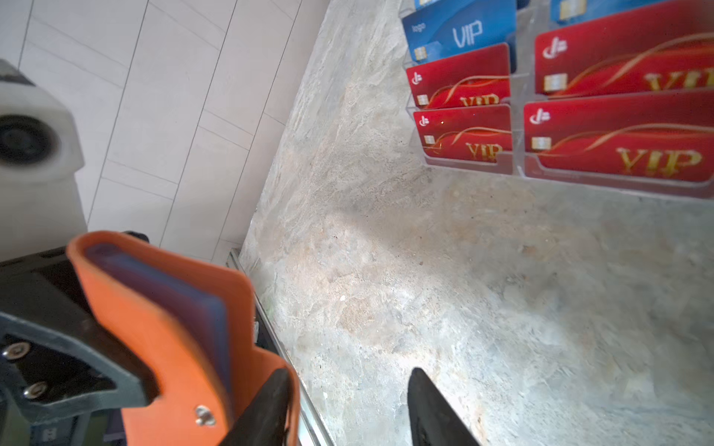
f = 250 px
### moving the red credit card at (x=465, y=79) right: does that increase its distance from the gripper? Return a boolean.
True

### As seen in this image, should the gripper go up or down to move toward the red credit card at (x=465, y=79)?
Up.

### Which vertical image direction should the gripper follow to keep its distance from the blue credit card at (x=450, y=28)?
Down.

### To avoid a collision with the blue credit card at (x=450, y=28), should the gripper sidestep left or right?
Left.

